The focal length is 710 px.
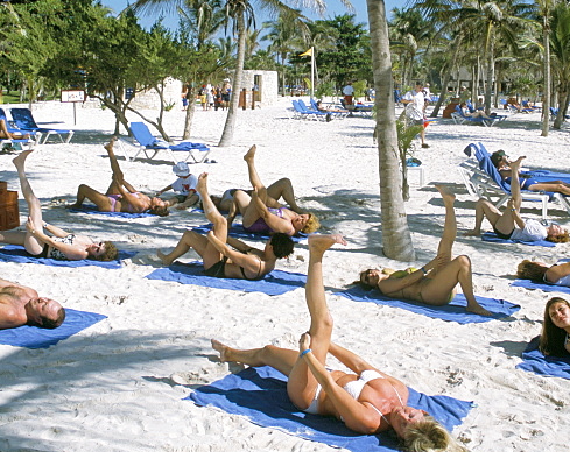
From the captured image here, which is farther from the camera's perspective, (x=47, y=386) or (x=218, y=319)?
(x=218, y=319)

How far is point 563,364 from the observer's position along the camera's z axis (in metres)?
4.81

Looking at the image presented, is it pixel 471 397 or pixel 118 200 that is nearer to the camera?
pixel 471 397

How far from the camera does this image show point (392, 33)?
47.6m

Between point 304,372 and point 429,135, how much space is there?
21512 millimetres

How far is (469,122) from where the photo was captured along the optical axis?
3249cm

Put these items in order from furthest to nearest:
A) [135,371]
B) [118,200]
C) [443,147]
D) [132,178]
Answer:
[443,147], [132,178], [118,200], [135,371]

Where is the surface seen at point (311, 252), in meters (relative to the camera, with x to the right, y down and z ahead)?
(0.15, 0.14, 4.02)

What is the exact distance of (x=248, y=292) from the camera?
647cm

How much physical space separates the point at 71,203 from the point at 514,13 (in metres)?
26.5

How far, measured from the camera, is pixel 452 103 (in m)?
36.3

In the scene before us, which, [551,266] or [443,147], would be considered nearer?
[551,266]

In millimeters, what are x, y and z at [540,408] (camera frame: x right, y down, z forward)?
(1504, 1067, 4207)

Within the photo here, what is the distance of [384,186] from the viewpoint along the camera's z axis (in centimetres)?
757

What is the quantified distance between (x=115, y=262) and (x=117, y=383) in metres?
3.09

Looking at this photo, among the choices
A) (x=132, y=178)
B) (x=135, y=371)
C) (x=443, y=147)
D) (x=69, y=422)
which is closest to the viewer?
(x=69, y=422)

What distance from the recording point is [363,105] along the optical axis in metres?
39.2

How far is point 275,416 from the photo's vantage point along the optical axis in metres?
4.00

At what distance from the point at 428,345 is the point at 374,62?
3366mm

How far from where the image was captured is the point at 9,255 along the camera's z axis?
24.0 ft

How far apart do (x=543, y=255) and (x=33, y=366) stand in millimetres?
6002

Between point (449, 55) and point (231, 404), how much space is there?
4422 centimetres

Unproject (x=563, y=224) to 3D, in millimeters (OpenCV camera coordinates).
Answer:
(4064, -34, 10219)
